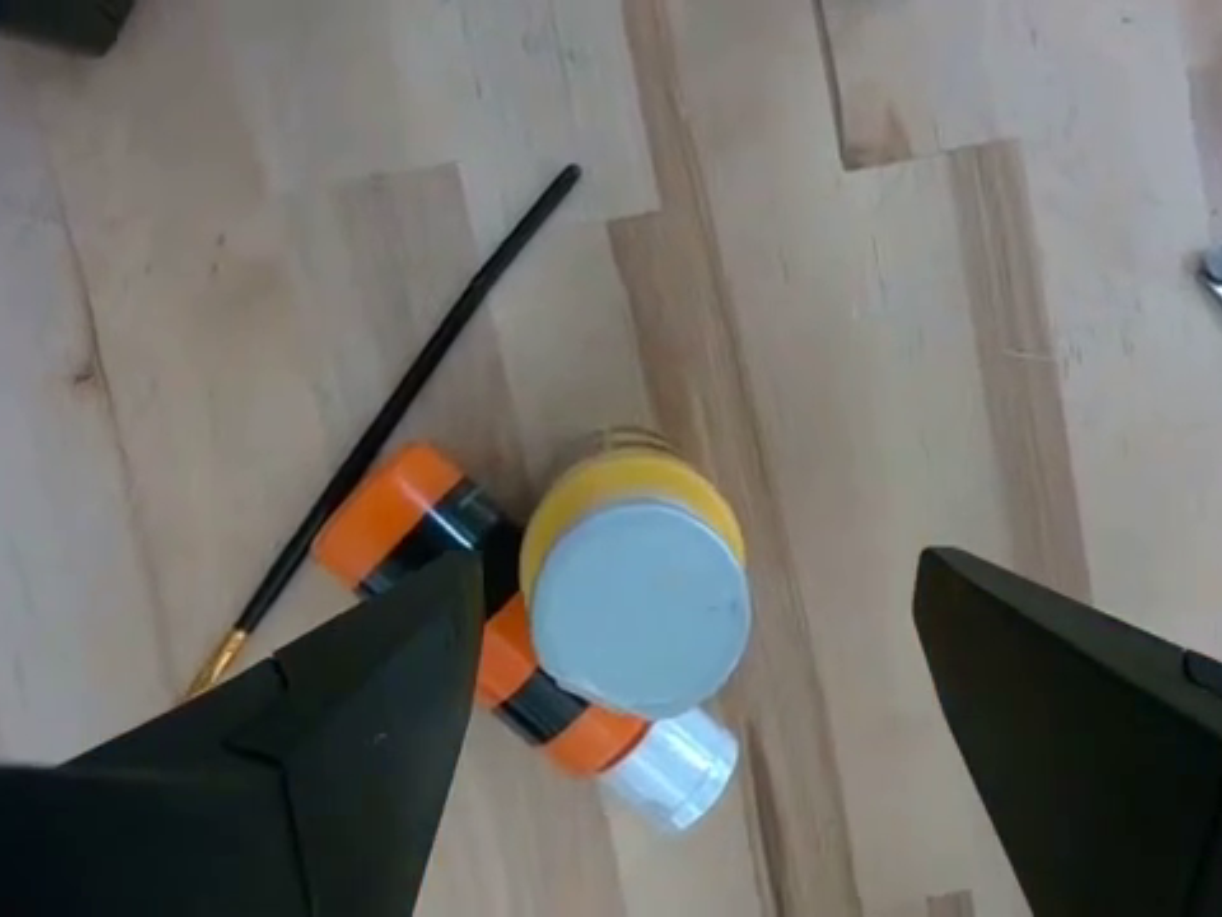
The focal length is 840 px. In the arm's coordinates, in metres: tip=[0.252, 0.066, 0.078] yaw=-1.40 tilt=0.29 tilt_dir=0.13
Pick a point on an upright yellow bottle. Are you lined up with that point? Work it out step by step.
Upright yellow bottle: at (635, 604)
Spot straight below the gripper: (724, 593)
Error right in the picture ≈ -0.011 m
Error up in the picture ≈ -0.001 m
Picture right, in the arm's axes = (cos(yaw), sin(yaw)) = (cos(-1.40), sin(-1.40)) = (0.170, -0.985)
Picture up, in the arm's axes = (-sin(yaw), cos(yaw)) = (0.985, 0.170)
Move = error right × picture right + error up × picture up = -0.011 × (0.170, -0.985) + (-0.001) × (0.985, 0.170) = (-0.003, 0.011) m
New position = tip + move = (0.252, 0.066) + (-0.003, 0.011) = (0.249, 0.077) m
Length of the move = √((-0.003)² + 0.011²) = 0.011 m
Lined up (within 0.02 m)? 0.011 < 0.02, so yes
